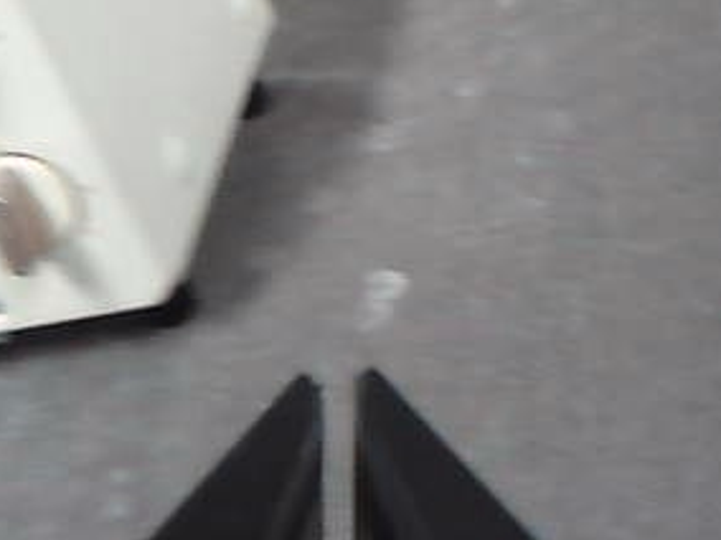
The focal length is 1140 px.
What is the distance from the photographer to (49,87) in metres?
0.335

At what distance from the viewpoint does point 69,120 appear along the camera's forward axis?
0.342 metres

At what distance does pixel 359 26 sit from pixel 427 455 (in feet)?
1.594

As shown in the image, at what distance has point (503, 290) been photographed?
38.3cm

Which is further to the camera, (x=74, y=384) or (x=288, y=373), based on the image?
(x=74, y=384)

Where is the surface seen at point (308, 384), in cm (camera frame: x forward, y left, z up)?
(13.3, 0.6, -1.3)

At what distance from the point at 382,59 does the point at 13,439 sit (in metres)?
0.244

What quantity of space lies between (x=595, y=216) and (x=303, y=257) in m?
0.108

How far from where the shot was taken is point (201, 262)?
448mm

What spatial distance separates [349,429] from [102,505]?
3.15 inches

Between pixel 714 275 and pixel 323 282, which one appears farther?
pixel 323 282

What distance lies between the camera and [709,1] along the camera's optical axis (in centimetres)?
48.5

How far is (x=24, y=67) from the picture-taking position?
331 mm

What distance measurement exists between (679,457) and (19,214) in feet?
0.670

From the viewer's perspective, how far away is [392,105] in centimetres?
49.8

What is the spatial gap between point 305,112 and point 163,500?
0.711ft

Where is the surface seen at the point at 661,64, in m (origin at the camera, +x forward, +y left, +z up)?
(0.460, -0.122, 0.083)

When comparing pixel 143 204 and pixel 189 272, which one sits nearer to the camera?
pixel 143 204

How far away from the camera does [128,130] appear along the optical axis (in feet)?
1.204

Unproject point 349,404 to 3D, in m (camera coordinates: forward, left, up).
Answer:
(0.364, 0.004, -0.042)

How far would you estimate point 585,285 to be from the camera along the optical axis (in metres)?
0.373

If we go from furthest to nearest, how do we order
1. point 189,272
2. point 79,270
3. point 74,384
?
point 189,272, point 74,384, point 79,270

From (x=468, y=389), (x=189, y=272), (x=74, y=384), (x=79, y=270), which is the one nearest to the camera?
(x=468, y=389)
